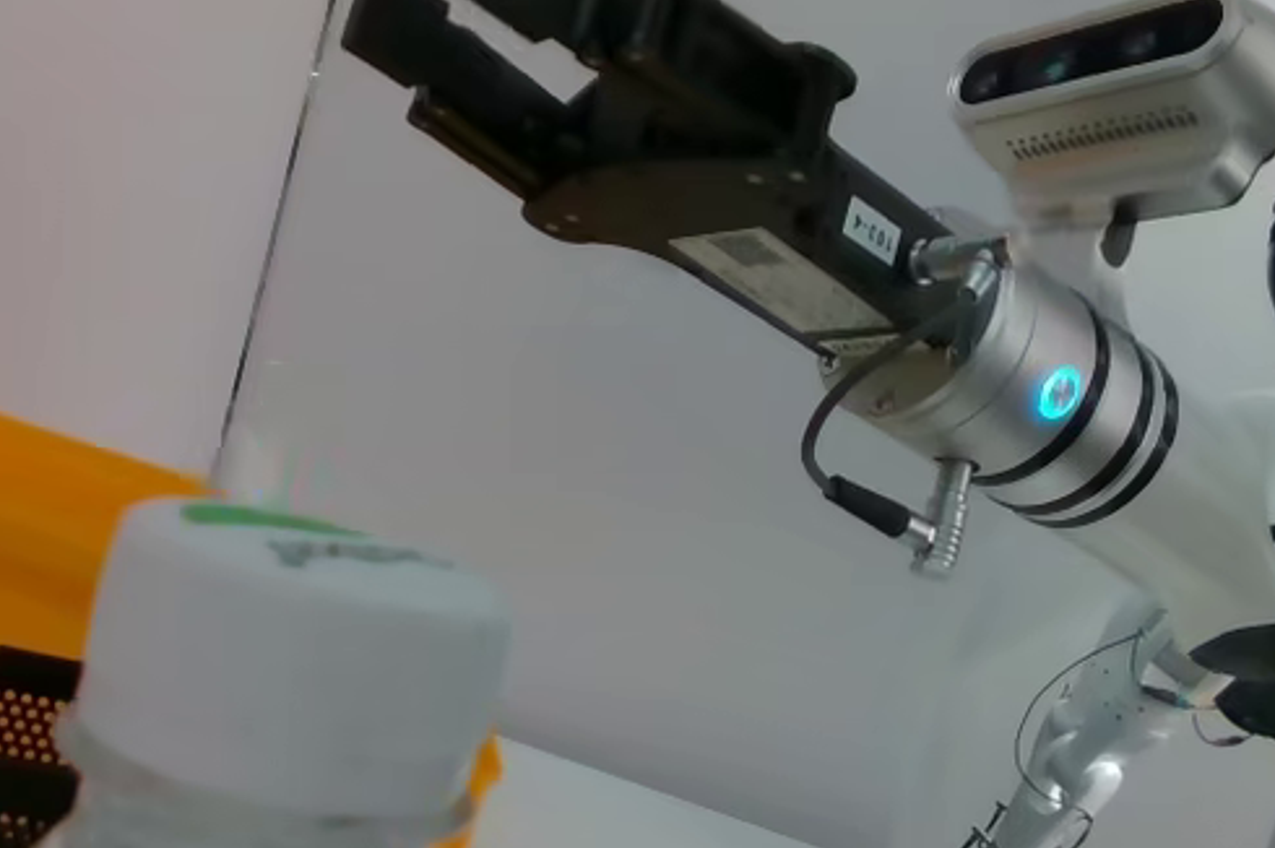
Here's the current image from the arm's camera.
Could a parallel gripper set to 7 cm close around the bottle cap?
Yes

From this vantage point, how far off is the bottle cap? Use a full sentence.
The distance from the camera to the bottle cap is 11.3 cm.

